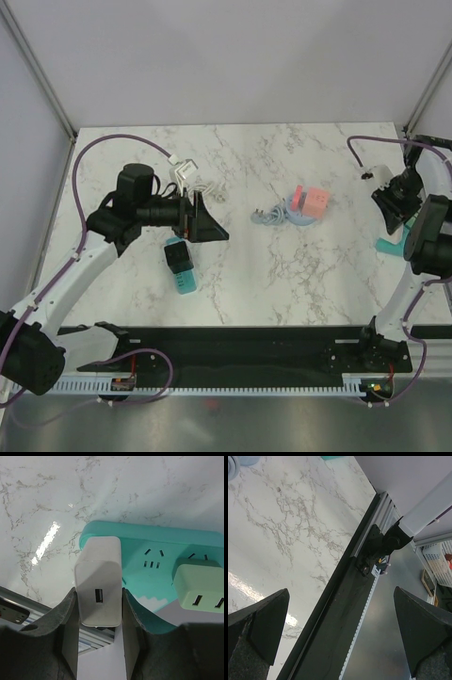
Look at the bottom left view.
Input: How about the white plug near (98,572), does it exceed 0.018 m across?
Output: Yep
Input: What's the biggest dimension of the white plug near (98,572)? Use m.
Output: Maybe 0.071 m.
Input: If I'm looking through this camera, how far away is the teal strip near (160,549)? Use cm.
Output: Depth: 17.4 cm.
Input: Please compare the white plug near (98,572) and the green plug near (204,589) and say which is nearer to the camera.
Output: That would be the white plug.
